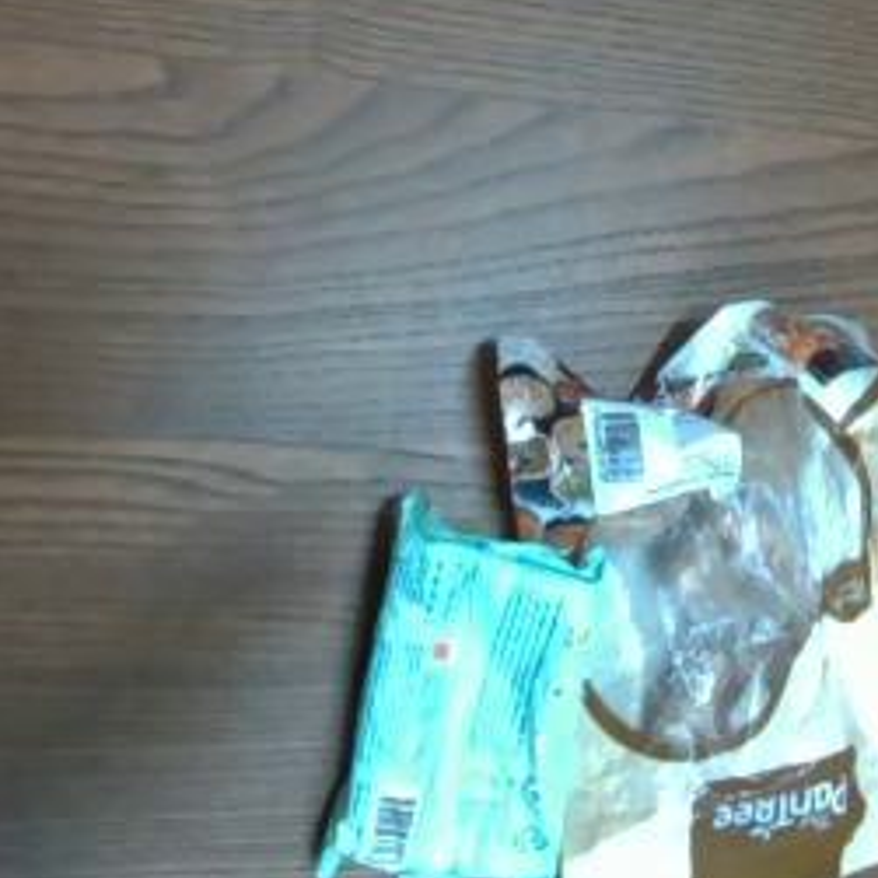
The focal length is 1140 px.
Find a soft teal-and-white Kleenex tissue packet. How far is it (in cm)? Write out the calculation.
Pixel: (463, 757)
Endpoints: (366, 687), (571, 733)
Size in the image = sqrt((571 - 366)^2 + (733 - 687)^2) = 210 px
True size ≈ 6.8 cm
Depth = focal length * true size / size in the image = 1140 * 6.8 / 210 = 36.9 cm
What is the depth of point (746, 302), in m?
0.405
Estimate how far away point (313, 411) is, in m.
0.375
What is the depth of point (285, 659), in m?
0.371
